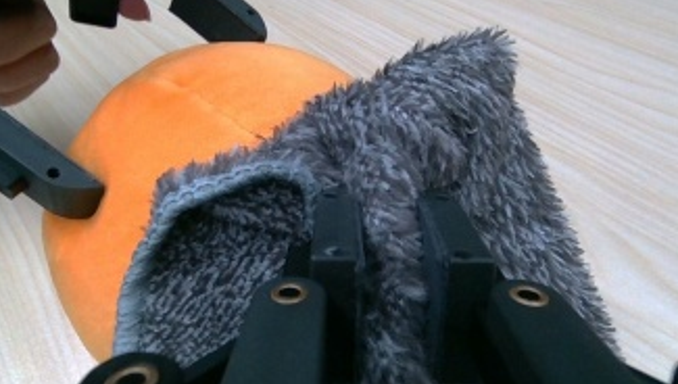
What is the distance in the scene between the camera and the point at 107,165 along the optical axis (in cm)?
12.8

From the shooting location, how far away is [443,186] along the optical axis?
0.104 m

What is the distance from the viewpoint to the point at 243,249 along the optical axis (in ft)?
0.328

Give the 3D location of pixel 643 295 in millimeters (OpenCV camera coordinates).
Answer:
(123, 42, 183)

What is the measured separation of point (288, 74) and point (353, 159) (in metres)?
0.049

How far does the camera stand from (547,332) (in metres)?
0.061

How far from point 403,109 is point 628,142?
0.198 metres

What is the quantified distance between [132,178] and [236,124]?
33 mm

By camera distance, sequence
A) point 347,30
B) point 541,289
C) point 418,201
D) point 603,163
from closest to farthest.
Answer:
point 541,289 → point 418,201 → point 603,163 → point 347,30

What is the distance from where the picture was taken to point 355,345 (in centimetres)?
7.7

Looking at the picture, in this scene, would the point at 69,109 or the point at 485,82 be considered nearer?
the point at 485,82

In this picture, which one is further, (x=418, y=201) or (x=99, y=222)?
(x=99, y=222)

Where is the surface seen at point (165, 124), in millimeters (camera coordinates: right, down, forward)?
(-47, -18, 122)

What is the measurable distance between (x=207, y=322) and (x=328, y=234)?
3.9 centimetres

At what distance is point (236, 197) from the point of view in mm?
99

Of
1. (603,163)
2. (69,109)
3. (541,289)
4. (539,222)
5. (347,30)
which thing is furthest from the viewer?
(347,30)

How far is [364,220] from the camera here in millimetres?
90

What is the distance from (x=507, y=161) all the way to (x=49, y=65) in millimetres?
194

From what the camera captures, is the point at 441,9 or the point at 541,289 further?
the point at 441,9

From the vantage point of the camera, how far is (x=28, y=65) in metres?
0.186

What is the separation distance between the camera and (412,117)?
0.318 ft

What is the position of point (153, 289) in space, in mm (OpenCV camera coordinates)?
(-42, 22, 101)

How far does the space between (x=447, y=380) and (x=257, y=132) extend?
2.74 inches
